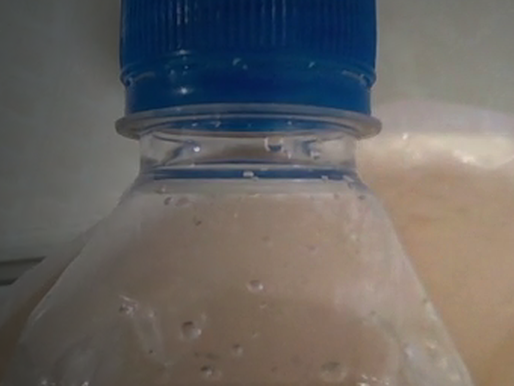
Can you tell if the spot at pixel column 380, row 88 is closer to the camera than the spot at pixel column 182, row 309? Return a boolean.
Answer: false
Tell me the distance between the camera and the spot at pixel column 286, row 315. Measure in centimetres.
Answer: 6.7
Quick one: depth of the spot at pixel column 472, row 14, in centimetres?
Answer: 36.6
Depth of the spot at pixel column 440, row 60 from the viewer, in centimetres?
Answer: 39.4
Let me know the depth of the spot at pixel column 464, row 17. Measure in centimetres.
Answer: 36.8
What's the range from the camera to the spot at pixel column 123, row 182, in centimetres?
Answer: 51.8
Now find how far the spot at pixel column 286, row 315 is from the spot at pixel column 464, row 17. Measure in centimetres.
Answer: 34.4
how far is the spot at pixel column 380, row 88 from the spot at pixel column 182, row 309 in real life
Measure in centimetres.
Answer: 37.0
